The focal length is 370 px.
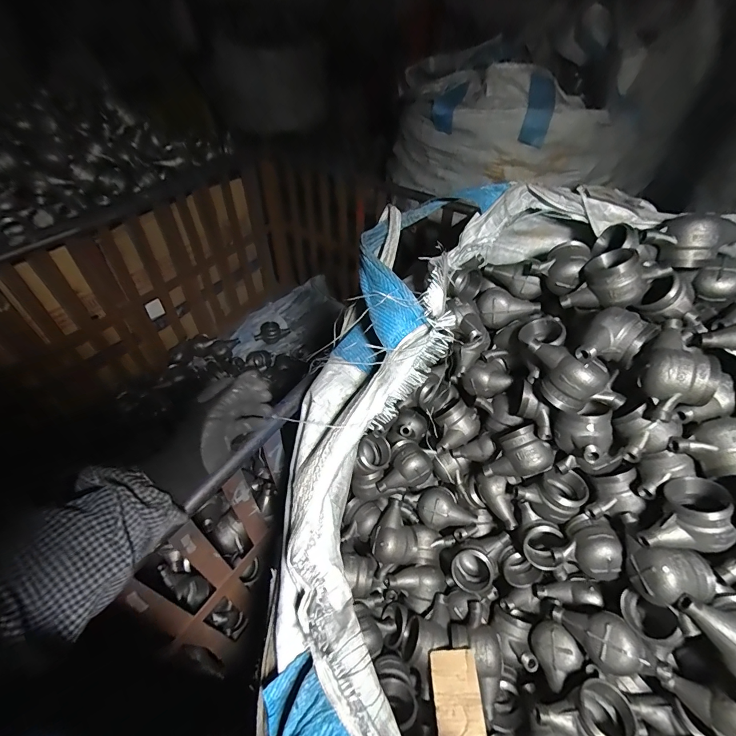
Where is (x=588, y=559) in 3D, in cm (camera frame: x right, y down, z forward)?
(36.2, 31.4, 61.1)

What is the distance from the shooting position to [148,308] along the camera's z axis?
1413 mm

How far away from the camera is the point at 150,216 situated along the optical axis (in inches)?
47.87

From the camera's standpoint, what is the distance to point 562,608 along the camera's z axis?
2.193ft

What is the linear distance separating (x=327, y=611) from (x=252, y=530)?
360mm

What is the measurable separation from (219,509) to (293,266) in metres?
1.291

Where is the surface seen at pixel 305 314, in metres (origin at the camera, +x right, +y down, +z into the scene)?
(-0.311, -0.269, 1.851)

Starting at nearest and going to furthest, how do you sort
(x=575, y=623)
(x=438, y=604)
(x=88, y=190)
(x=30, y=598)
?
(x=30, y=598)
(x=575, y=623)
(x=438, y=604)
(x=88, y=190)

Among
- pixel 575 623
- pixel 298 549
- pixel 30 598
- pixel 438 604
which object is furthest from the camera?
pixel 438 604

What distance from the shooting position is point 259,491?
855 millimetres

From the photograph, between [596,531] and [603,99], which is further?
[603,99]

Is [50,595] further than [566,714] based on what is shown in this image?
No

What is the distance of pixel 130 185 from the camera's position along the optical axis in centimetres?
117.5

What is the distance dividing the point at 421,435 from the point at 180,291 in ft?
3.806

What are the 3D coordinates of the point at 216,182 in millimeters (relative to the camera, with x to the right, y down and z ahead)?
(-567, -693, 1390)

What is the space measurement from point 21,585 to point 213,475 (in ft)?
0.833

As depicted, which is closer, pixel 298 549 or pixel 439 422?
pixel 298 549

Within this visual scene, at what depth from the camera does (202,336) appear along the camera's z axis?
5.315 ft

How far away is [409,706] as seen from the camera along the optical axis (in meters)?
0.623

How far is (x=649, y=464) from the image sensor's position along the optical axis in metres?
0.604

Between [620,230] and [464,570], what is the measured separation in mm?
740

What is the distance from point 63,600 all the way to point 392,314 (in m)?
0.478

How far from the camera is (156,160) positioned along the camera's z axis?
1.234m
